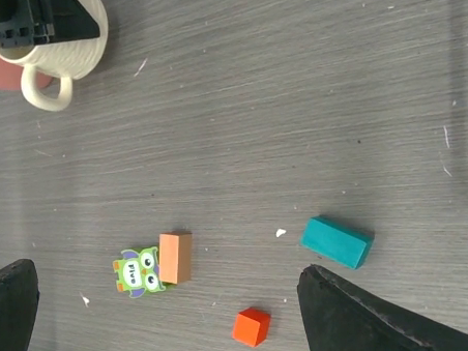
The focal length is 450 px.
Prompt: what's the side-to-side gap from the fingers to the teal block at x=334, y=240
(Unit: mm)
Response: 133 mm right, more or less.

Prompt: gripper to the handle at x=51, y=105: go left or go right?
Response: Left, judging by the image.

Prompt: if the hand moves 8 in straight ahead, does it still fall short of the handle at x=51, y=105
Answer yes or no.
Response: yes

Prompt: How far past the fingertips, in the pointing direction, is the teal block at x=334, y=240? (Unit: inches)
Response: Roughly 5.4 in ahead of the tips.

